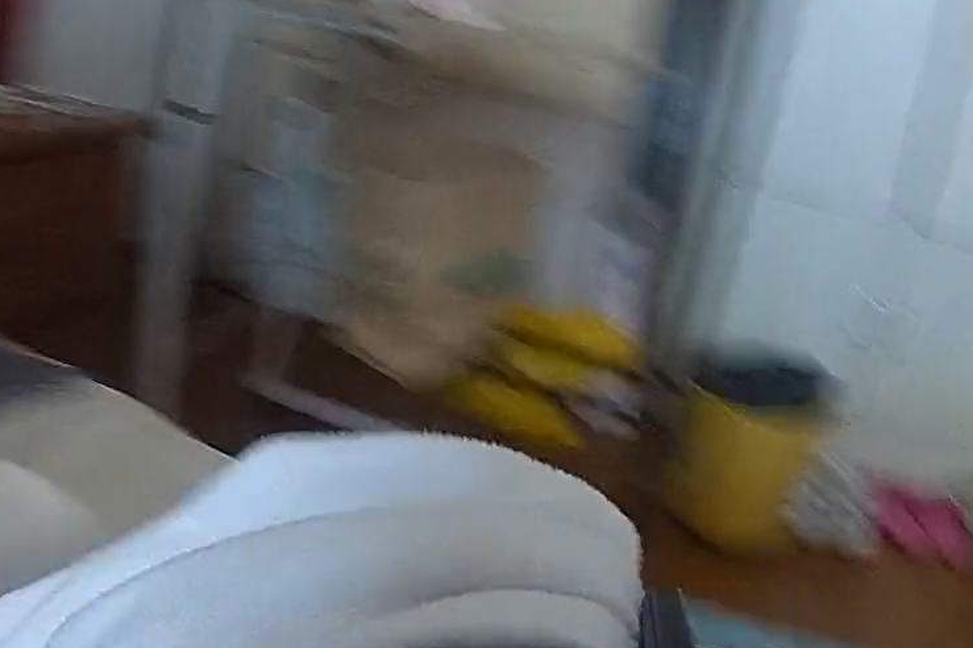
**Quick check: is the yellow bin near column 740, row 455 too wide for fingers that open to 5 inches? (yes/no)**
yes

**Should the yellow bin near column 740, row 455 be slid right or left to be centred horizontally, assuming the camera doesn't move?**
left

